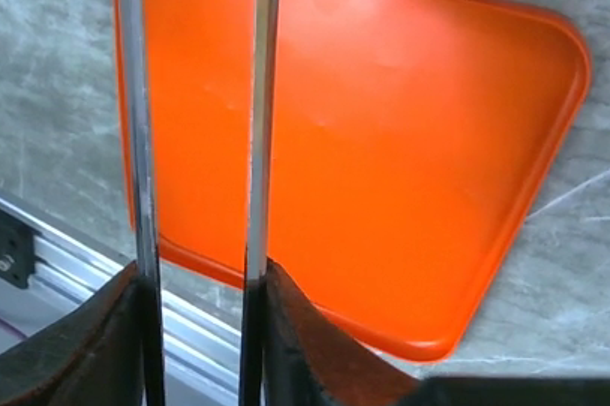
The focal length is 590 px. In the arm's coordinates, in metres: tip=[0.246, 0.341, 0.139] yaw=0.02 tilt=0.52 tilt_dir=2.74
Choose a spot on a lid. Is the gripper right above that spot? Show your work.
Lid: pixel (429, 99)
Where the gripper would land: (358, 76)
Error right in the image ≈ 0.029 m
Error up in the image ≈ -0.003 m
Image right, in the arm's axes = (cos(yaw), sin(yaw)) = (cos(0.02), sin(0.02)) = (1.000, 0.020)
Image up, in the arm's axes = (-sin(yaw), cos(yaw)) = (-0.020, 1.000)
Move = error right · image right + error up · image up = 0.029 · (1.000, 0.020) + (-0.003) · (-0.020, 1.000) = (0.029, -0.002) m
Target = tip + move = (0.246, 0.341) + (0.029, -0.002) = (0.275, 0.339) m
Distance to move = √(0.029² + (-0.002)²) = 0.029 m
Lined up (within 0.02 m)? 0.029 ≥ 0.02, so no
